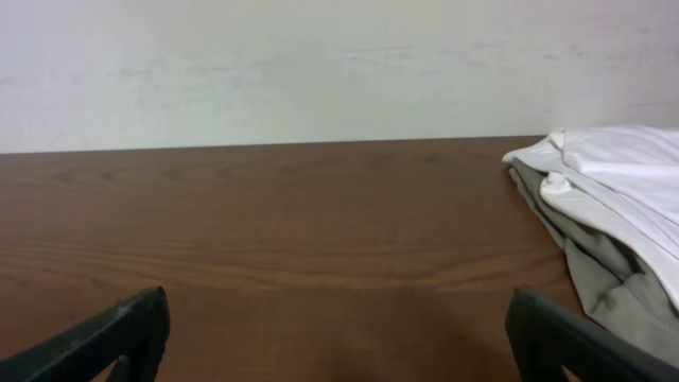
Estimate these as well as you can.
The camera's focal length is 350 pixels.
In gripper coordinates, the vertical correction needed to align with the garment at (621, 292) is 108 millimetres down.
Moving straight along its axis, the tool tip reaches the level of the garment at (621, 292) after 134 millimetres.
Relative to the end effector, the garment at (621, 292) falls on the right.
